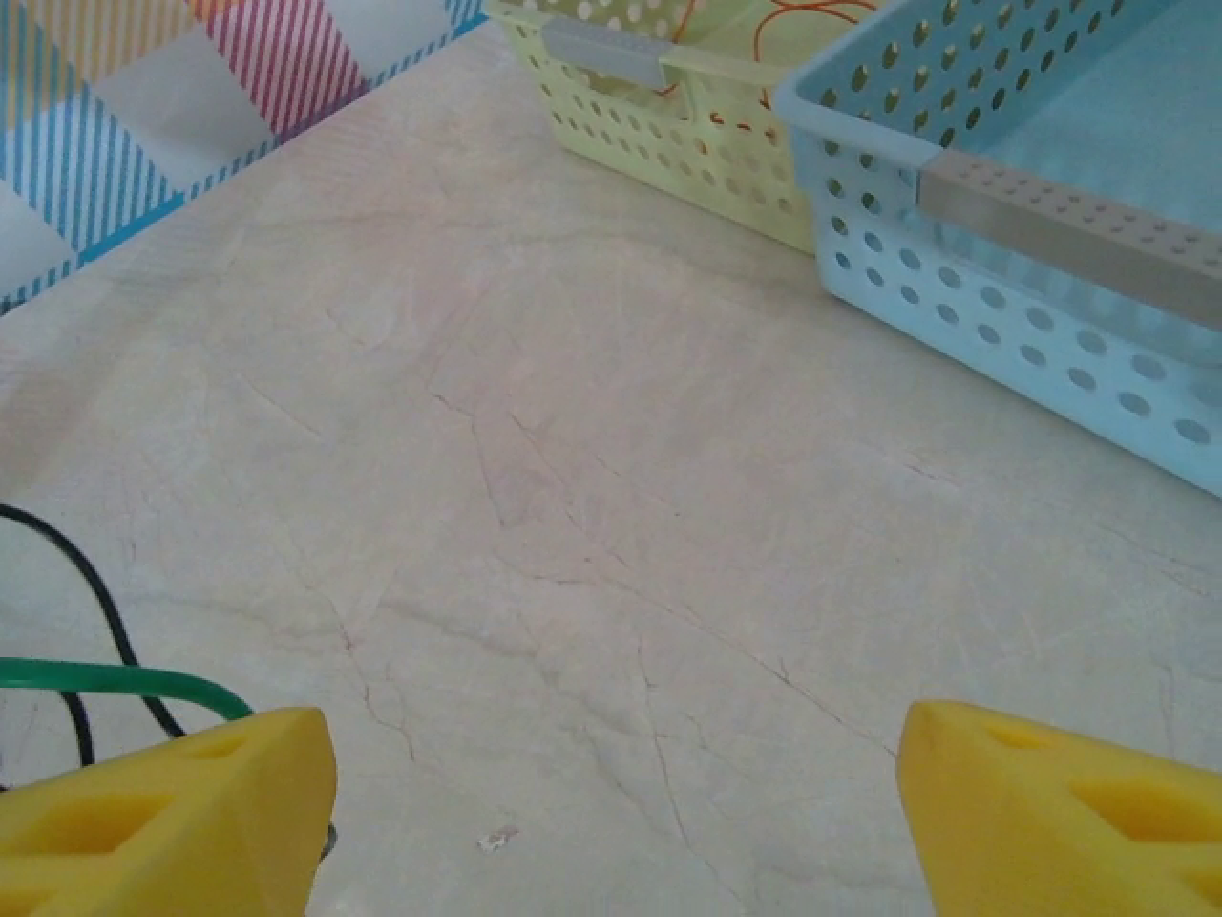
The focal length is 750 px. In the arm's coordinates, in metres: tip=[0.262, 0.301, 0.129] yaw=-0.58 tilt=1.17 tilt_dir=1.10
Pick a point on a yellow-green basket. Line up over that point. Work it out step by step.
Yellow-green basket: pixel (650, 115)
Spot straight below the gripper: (737, 907)
Offset right in the image ~ 0.004 m
Offset up in the image ~ 0.284 m
Image right, in the arm's axes = (cos(yaw), sin(yaw)) = (cos(-0.58), sin(-0.58)) = (0.836, -0.548)
Image up, in the arm's axes = (-sin(yaw), cos(yaw)) = (0.548, 0.836)
Move = offset right * image right + offset up * image up = 0.004 * (0.836, -0.548) + 0.284 * (0.548, 0.836) = (0.159, 0.235) m
Goal = tip + move = (0.262, 0.301) + (0.159, 0.235) = (0.421, 0.536) m
Length of the move = sqrt(0.159**2 + 0.235**2) = 0.284 m
Already lined up (within 0.02 m)? 0.284 >= 0.02, so no
